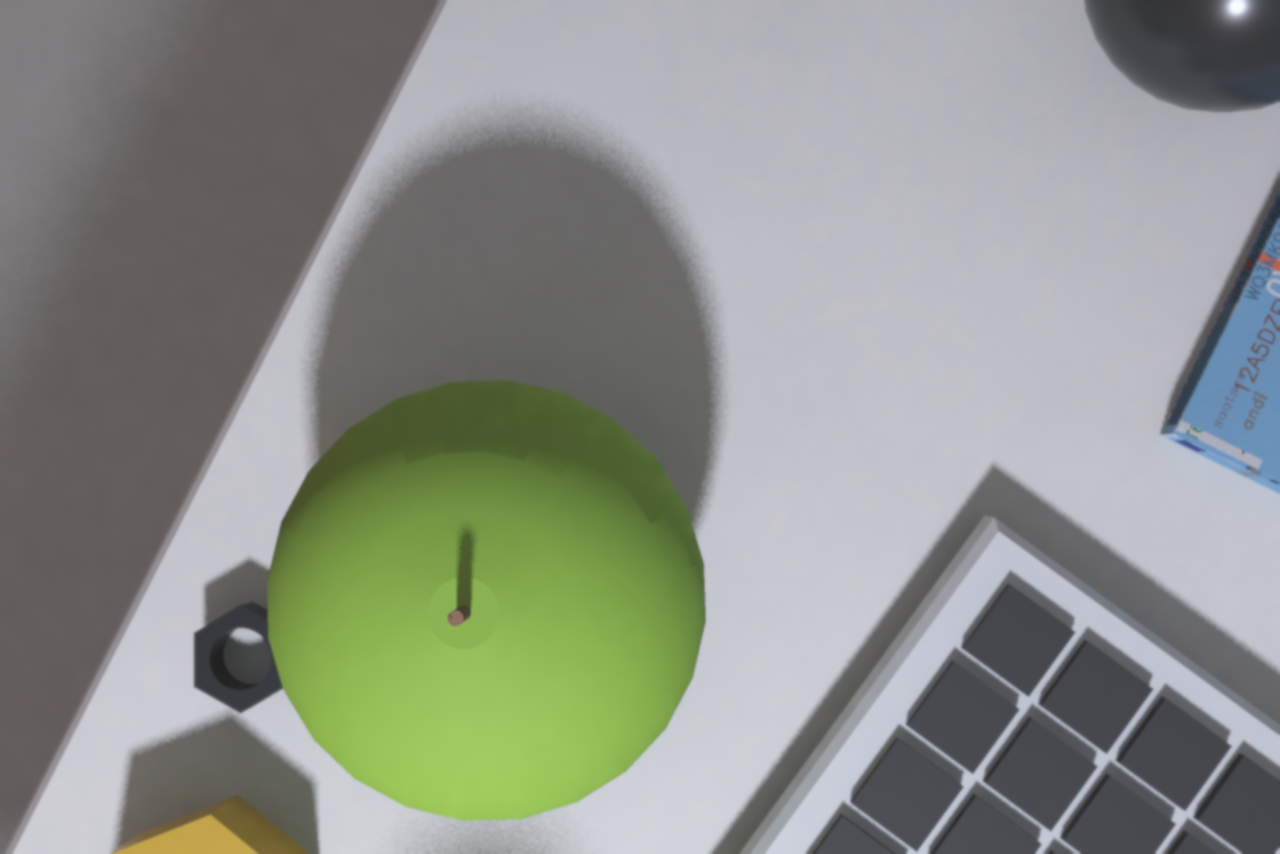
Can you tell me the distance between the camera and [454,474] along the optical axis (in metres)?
0.258

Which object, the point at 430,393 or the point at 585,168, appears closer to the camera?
the point at 430,393

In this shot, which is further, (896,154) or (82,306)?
(82,306)

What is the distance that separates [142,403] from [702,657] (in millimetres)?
858

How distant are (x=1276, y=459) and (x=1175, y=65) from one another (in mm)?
84

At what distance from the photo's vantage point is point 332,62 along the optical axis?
1.106 meters

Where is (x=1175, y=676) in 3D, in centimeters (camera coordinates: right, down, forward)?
(10.8, 5.0, 31.0)

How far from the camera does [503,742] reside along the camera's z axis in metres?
0.256

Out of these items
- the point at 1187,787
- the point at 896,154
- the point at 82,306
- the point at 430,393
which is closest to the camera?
the point at 430,393

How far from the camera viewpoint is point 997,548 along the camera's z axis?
0.312 m

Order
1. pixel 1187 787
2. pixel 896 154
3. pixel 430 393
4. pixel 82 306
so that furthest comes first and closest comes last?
pixel 82 306 > pixel 896 154 > pixel 1187 787 > pixel 430 393

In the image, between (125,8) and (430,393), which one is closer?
(430,393)

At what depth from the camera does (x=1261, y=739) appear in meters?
0.309

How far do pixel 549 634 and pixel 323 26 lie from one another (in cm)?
93.7

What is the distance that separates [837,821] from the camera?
30.8 cm

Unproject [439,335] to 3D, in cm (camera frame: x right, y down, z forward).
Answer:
(-4.3, -2.0, 32.9)

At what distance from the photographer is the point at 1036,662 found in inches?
12.11

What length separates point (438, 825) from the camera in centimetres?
32.5

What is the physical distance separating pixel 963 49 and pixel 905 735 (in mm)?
145

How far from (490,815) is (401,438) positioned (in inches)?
2.69

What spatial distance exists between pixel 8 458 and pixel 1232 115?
3.164 ft

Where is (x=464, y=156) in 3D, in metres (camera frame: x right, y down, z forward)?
(-0.038, -0.058, 0.331)

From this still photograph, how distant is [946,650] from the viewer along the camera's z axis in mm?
311
